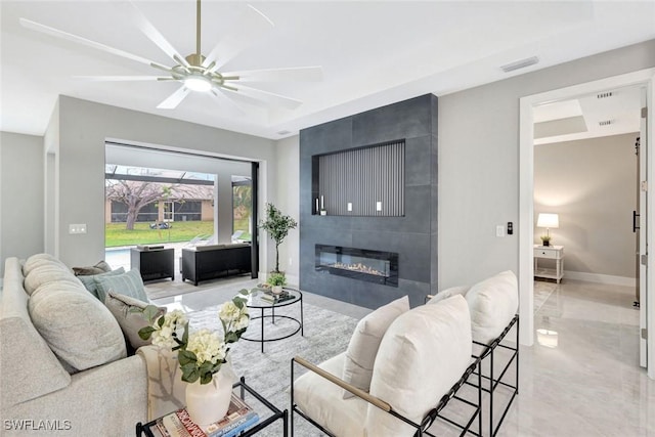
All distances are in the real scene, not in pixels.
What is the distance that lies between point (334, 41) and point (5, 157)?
6766 millimetres

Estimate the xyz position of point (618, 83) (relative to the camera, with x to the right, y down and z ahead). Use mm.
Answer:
(2576, -1195, 2672)

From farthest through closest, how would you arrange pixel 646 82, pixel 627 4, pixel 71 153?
pixel 71 153 → pixel 646 82 → pixel 627 4

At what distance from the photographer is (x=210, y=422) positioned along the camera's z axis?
126 cm

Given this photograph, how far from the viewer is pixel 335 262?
496 centimetres

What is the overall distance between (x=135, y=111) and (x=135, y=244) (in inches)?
149

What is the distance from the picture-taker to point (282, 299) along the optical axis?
3.30 m

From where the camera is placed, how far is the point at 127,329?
176 cm

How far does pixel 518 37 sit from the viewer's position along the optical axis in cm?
269

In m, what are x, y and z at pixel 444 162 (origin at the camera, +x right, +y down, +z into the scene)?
(1.48, -0.71, 3.81)

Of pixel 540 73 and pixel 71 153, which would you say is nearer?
pixel 540 73

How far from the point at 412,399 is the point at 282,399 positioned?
1.36 metres

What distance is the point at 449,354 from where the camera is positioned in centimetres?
135

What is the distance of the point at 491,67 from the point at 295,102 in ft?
6.52

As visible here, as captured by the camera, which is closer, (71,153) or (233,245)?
(71,153)

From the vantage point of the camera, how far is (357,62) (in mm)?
3559

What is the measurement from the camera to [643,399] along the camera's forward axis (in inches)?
88.1

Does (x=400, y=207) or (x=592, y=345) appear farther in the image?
(x=400, y=207)

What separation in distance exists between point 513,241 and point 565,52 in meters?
1.83

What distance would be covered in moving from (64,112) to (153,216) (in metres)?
3.71

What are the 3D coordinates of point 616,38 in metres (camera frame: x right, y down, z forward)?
(2.41, -1.50, 2.52)

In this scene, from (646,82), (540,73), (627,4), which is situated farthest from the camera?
(540,73)

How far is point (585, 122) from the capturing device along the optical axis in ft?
16.2
